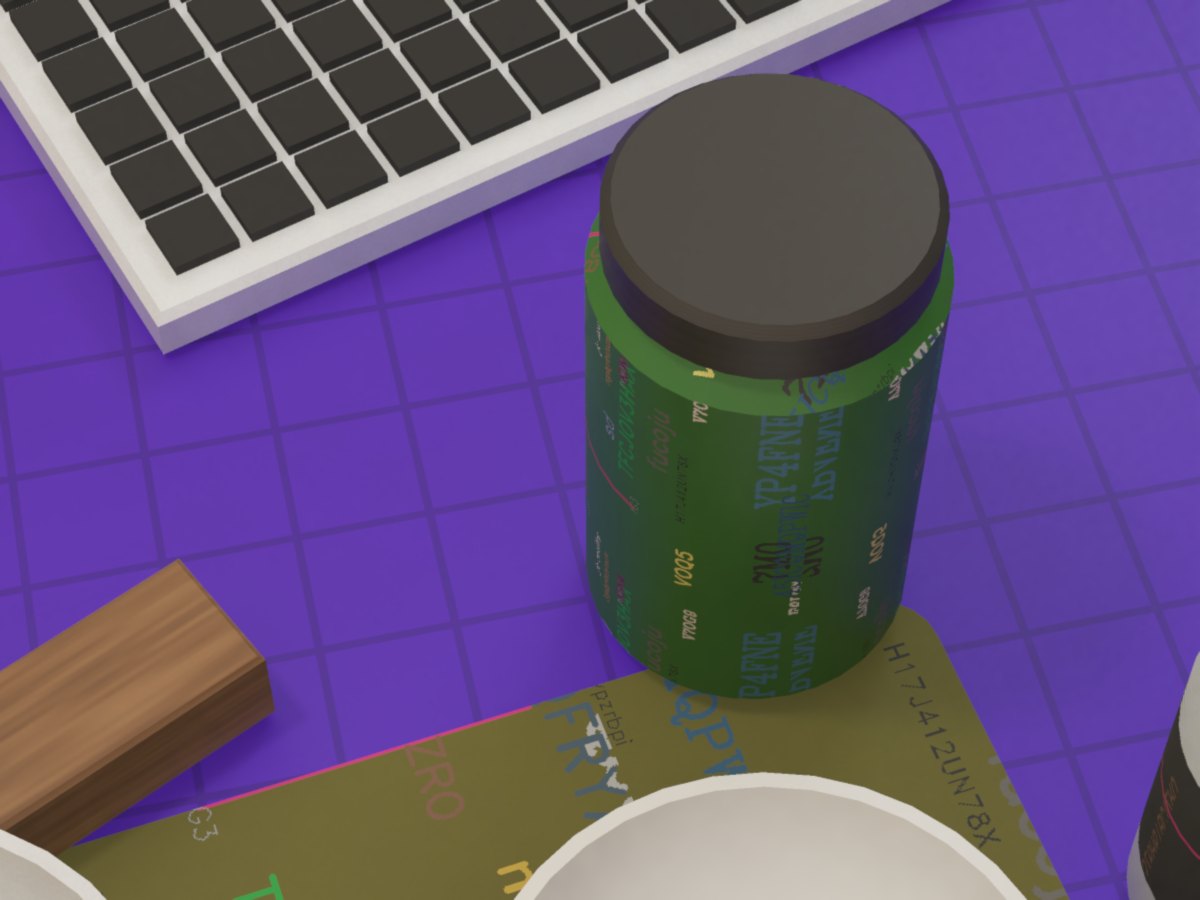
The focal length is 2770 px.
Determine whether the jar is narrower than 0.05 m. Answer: no
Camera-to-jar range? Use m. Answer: approximately 0.487 m
